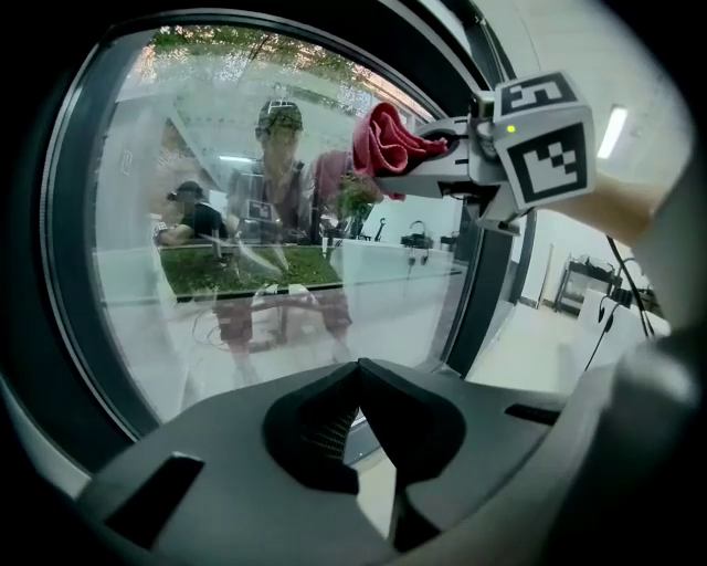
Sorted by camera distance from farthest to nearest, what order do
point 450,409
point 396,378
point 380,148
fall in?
point 380,148 > point 396,378 > point 450,409

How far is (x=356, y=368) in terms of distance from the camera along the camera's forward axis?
9.7 centimetres

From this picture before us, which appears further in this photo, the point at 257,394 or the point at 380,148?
the point at 380,148

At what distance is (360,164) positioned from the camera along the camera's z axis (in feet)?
0.44

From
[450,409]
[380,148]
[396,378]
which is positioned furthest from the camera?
[380,148]

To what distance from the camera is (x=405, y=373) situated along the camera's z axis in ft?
0.27

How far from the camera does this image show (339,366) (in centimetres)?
9.7

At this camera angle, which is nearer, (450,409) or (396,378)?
(450,409)

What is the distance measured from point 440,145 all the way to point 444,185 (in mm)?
39

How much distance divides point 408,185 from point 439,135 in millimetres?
69

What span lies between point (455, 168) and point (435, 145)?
3.5 cm

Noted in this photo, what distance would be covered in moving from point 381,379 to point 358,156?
0.571 feet

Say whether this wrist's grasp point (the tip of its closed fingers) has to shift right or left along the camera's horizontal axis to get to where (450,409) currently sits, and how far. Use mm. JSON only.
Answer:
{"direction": "right", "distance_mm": 28}

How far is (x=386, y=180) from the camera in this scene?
149 mm

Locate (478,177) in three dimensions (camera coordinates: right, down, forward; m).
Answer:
(0.092, -0.077, 0.094)

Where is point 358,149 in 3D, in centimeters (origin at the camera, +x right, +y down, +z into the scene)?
(0.4, -11.8, 12.7)

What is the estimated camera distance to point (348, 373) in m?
0.09

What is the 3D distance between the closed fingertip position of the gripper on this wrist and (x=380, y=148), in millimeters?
166

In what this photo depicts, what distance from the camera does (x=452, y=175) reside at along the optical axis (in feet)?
0.35

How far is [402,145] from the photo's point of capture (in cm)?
11.5

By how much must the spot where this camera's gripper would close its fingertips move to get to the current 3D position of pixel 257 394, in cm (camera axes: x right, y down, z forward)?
(-5.0, -0.4, -5.2)

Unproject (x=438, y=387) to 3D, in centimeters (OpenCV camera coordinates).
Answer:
(3.8, 4.8, 6.3)

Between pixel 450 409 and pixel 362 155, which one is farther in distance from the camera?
pixel 362 155

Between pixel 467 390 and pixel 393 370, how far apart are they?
4.0 centimetres

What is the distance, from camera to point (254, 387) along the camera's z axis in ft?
0.20
